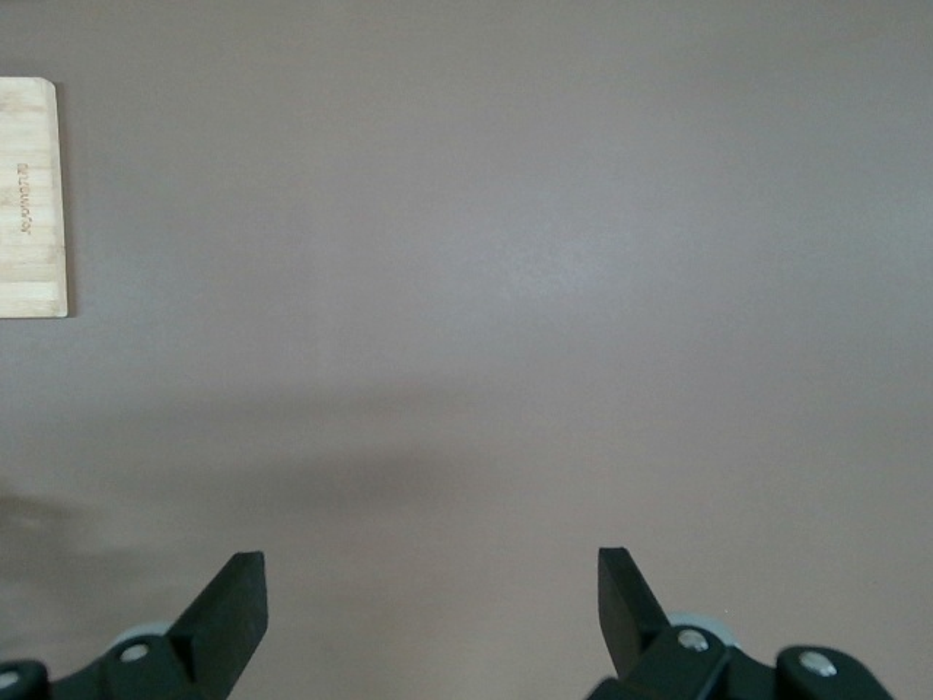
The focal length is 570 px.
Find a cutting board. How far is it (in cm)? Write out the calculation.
Location: (34, 285)
Edge pixels: (33, 78), (33, 317)
Apparent span = 317 - 78 = 239 px
Actual span ≈ 24.0 cm
Distance = focal length · actual span / apparent span = 570 · 24.0 / 239 = 57.2 cm
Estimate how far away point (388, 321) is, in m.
0.597
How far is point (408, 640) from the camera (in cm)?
62.0
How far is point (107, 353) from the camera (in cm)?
59.4
